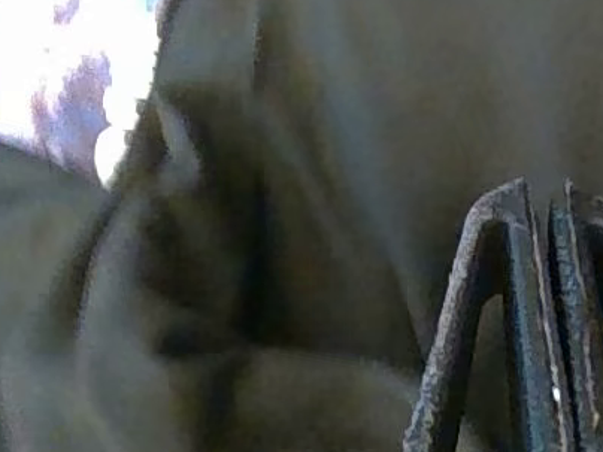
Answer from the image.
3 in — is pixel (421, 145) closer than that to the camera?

no

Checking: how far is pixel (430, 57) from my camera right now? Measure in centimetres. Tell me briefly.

Pixel (430, 57) sits 16.0 cm from the camera.

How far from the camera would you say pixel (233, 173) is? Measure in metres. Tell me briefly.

The depth of pixel (233, 173) is 0.181 m.

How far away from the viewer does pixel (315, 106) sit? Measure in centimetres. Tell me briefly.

The range from the camera to pixel (315, 106) is 17.5 cm.

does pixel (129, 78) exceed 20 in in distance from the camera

no

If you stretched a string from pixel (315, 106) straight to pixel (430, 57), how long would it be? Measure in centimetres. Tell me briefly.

Straight-line distance, pixel (315, 106) to pixel (430, 57): 2.5 cm.

